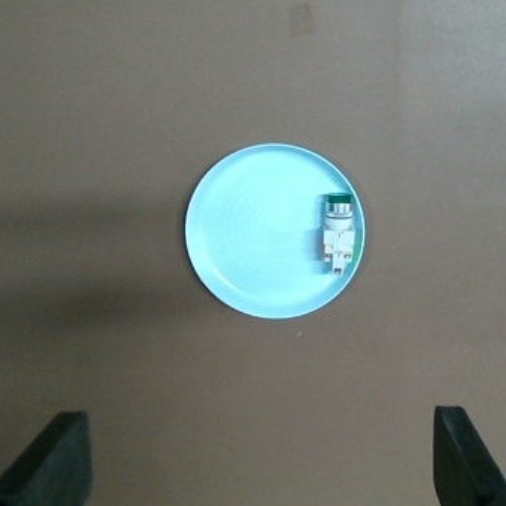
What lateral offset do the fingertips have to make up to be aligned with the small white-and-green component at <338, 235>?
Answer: Right by 0.046 m
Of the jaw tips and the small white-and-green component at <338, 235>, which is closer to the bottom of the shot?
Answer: The jaw tips
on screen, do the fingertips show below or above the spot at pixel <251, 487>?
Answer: Above
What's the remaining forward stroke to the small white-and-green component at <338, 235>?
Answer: 0.420 m
